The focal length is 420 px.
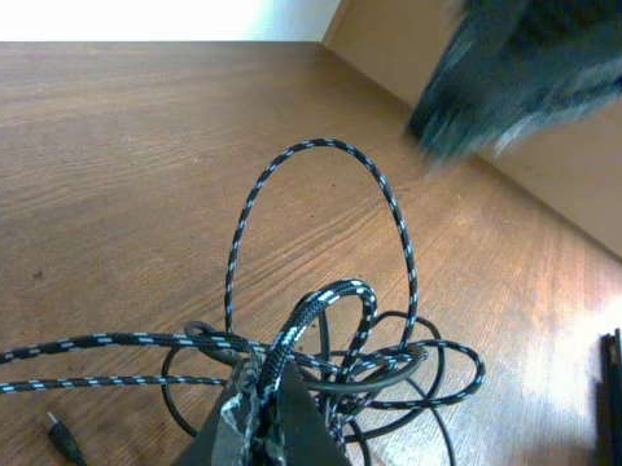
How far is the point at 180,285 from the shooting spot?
318 mm

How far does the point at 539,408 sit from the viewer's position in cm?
41.8

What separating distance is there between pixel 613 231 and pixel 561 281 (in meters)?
0.288

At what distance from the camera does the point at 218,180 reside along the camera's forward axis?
43.5 cm

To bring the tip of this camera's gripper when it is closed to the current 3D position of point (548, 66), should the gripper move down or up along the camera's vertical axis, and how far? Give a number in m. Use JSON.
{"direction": "up", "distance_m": 0.075}

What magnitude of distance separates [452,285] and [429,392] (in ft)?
0.567

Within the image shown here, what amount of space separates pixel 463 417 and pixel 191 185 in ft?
1.053

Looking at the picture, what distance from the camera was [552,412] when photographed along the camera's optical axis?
422 mm

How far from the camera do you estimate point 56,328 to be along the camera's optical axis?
0.249 metres

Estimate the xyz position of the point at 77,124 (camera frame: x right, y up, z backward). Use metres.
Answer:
(-0.230, 0.106, -0.392)

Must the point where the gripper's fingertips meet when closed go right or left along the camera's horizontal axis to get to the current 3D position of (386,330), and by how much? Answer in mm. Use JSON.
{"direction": "right", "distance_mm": 78}

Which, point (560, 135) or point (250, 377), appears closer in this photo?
point (250, 377)

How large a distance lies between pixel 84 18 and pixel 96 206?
0.313 meters

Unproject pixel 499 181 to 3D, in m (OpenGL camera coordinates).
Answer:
(0.363, 0.099, -0.849)

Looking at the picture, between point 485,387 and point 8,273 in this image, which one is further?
point 485,387

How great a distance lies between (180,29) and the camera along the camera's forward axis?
25.00 inches

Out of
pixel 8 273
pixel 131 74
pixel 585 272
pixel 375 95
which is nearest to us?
pixel 8 273

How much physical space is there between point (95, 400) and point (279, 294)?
16.7 centimetres

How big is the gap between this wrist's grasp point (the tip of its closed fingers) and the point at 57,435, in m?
0.183

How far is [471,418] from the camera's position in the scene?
1.197 feet

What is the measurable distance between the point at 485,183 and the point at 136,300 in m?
0.696

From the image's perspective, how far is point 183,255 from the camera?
1.118ft

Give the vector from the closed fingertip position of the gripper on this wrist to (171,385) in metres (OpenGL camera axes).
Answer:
(-0.079, -0.063, -0.165)

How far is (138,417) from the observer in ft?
0.777

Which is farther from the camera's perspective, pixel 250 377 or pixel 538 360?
pixel 538 360

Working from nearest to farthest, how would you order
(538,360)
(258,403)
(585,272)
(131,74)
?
1. (258,403)
2. (538,360)
3. (131,74)
4. (585,272)

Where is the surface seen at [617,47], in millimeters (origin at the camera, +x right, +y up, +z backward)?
(73, 44, -106)
